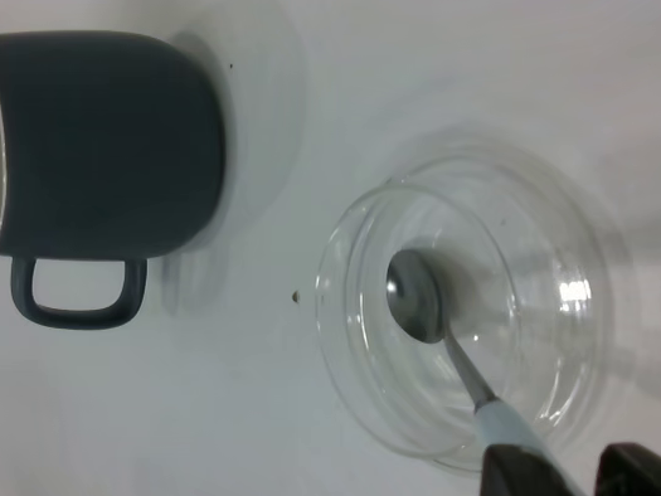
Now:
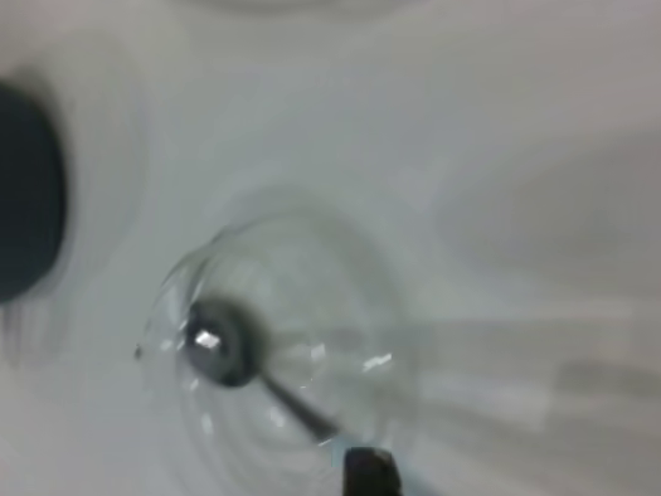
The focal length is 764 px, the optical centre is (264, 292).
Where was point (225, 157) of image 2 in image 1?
[393, 97]
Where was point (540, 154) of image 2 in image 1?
out of view
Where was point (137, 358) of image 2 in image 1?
[296, 303]
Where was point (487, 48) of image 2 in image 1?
out of view
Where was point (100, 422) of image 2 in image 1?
[255, 367]
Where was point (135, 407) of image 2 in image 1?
[291, 351]
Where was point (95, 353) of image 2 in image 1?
[251, 300]
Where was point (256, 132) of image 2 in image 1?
[427, 69]
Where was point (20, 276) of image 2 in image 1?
[182, 226]
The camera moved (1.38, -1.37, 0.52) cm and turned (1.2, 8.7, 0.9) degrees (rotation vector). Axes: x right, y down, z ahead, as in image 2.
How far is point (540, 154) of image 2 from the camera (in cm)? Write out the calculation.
Match in image 1: out of view, so can't triangulate
Estimated depth ≈ 15.9 cm
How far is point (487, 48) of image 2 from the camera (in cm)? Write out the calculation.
Match in image 1: out of view, so can't triangulate
Estimated depth ≈ 16.5 cm
